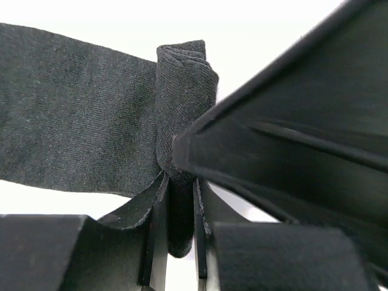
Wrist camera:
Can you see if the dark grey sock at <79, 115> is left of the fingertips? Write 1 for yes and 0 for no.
1
